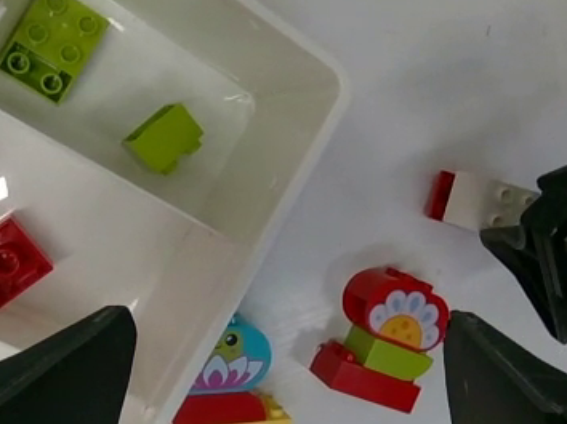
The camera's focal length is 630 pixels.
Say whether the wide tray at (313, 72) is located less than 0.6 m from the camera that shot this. yep
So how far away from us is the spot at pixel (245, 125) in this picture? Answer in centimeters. Close to 36.1 cm.
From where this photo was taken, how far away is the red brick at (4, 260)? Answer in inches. Roughly 11.8 in from the viewpoint.
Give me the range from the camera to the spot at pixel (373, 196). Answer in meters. Somewhere near 0.396 m.
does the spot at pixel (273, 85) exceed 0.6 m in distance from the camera nope
